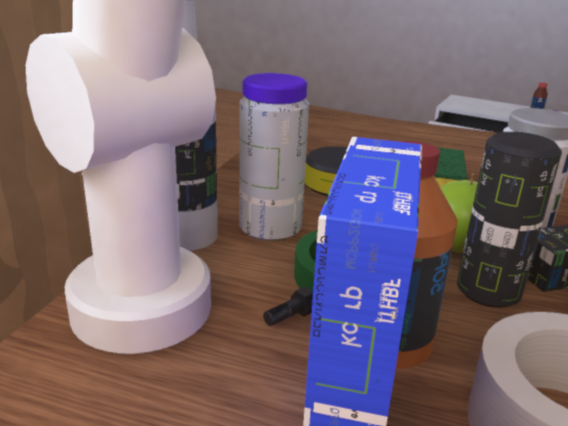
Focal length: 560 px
Measured point to point, the box at (360,298) and the can at (507,217) are 23.9 centimetres apart.
Measured point to point, the bolt at (291,307) and the jar at (272,155) are 14.3 centimetres apart.
Measured point to point, the surface at (355,342) and the surface at (327,114) are 74.8 centimetres apart.
Measured point to point, the surface at (280,358) and the surface at (279,225) are 16.3 centimetres apart.
Measured point to point, the surface at (323,241) and the surface at (355,386) are 7.0 centimetres apart.
